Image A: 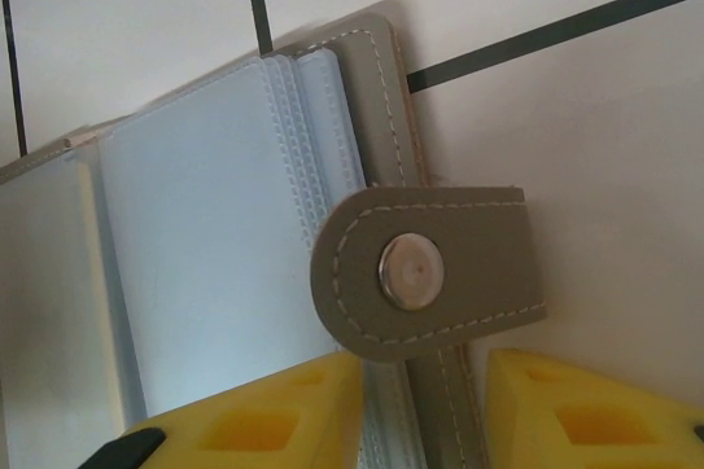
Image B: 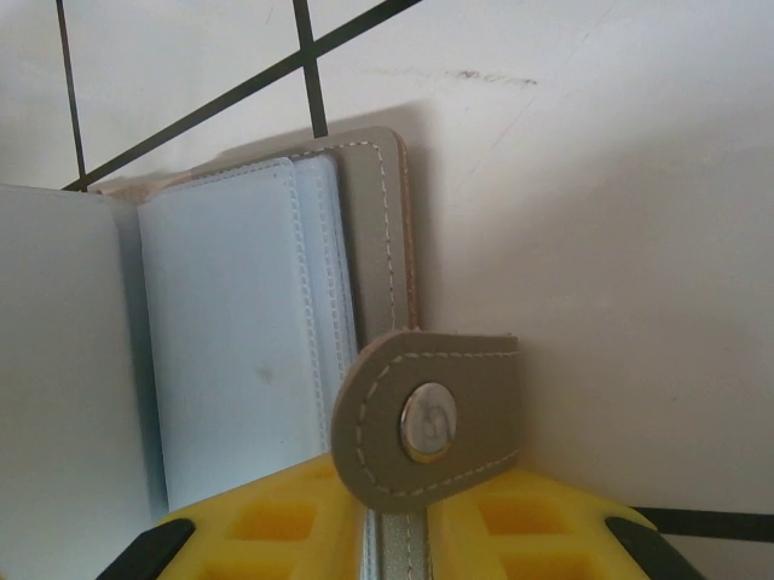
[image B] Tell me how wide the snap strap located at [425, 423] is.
approx. 2.4 centimetres
